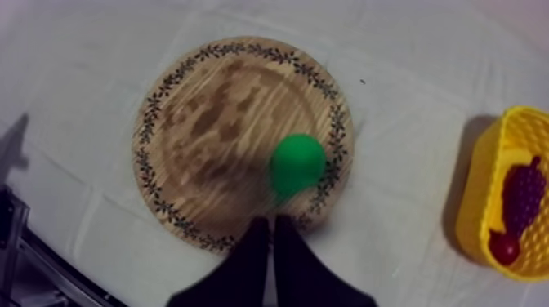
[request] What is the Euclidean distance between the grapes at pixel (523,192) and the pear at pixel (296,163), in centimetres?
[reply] Roughly 33.1 centimetres.
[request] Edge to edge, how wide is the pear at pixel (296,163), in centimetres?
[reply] About 7.2 centimetres, judging by the image.
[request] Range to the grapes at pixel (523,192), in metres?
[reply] Close to 0.357 metres.
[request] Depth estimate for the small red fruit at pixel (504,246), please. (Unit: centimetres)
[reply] It's 35.1 centimetres away.
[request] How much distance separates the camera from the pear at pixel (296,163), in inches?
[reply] About 14.1 inches from the camera.
